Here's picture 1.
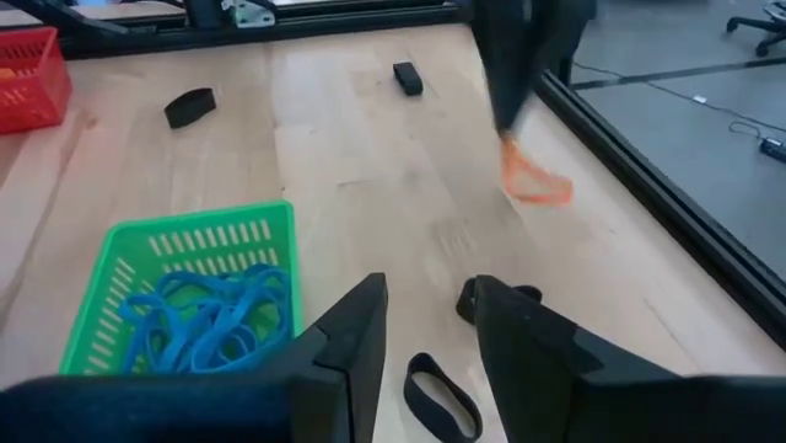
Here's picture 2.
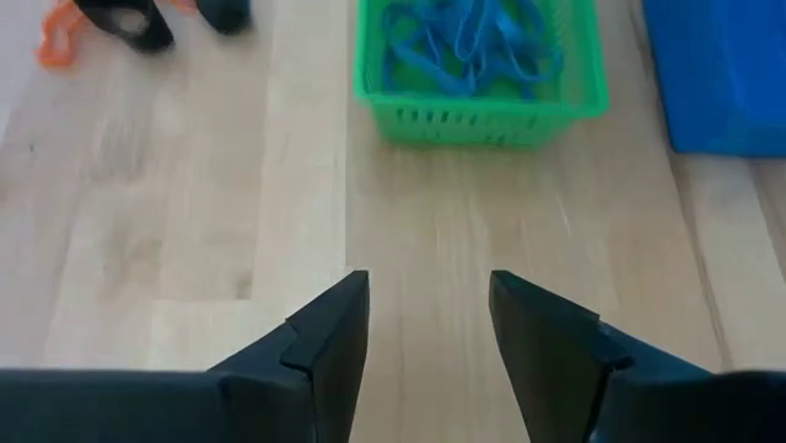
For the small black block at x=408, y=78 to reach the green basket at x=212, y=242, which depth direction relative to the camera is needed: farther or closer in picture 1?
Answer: closer
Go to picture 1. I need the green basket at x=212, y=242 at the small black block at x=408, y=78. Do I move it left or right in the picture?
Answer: right
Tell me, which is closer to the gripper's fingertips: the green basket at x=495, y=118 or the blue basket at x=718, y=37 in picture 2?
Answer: green basket
